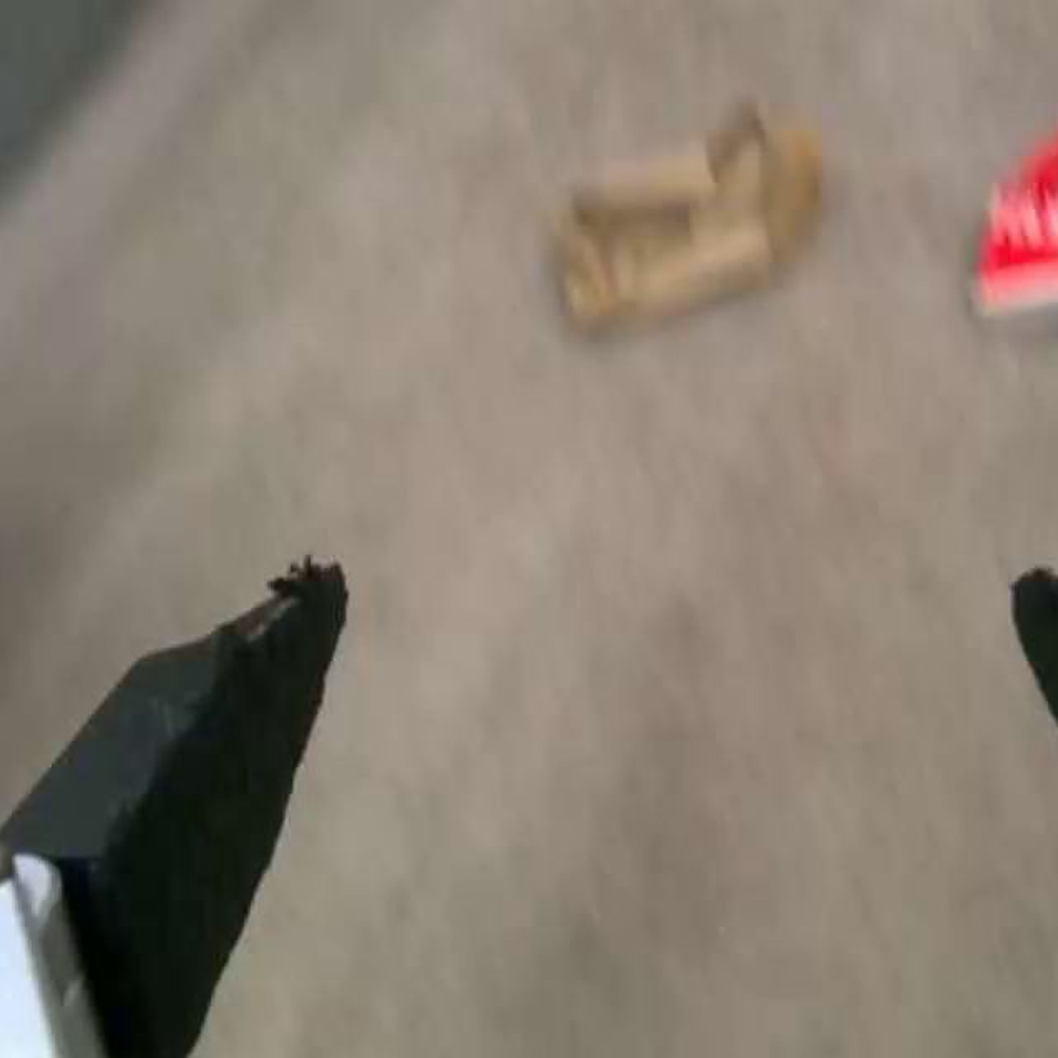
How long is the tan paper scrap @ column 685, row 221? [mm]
183
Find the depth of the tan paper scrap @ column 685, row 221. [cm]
50.6
